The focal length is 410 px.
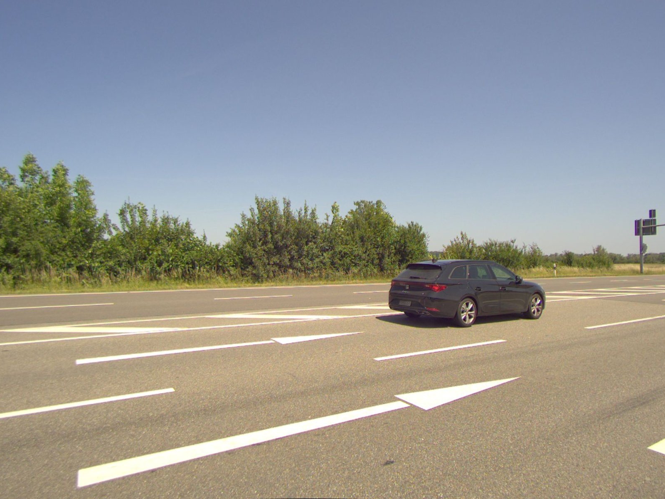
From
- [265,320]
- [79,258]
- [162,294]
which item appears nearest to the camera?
[265,320]

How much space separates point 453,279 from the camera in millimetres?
8963

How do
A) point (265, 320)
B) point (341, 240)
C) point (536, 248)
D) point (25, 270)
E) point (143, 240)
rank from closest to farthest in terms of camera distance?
point (265, 320) < point (25, 270) < point (143, 240) < point (341, 240) < point (536, 248)

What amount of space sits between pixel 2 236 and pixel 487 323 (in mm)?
18548

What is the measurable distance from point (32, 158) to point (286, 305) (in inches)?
642

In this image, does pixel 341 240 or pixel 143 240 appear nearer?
pixel 143 240

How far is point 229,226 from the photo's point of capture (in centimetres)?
2368

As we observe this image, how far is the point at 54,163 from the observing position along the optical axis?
63.5ft

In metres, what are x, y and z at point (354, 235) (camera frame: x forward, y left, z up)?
(26.85, -1.43, 0.84)

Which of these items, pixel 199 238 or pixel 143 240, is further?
pixel 199 238

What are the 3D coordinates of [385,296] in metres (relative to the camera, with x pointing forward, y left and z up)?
(8.62, -1.09, -0.95)

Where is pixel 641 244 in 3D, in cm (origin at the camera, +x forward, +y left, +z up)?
(4892, -3545, 55)

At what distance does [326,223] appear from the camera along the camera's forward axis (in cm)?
2759

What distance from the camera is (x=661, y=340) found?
25.7ft

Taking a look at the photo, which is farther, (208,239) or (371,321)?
(208,239)

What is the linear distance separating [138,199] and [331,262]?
11.3m

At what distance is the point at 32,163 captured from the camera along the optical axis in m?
19.2

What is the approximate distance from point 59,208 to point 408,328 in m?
17.4

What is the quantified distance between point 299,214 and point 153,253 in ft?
29.4

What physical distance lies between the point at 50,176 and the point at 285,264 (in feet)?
41.1

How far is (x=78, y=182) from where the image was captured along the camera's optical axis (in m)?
19.8

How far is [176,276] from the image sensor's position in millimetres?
20495

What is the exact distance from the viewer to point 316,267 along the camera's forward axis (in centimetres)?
2415
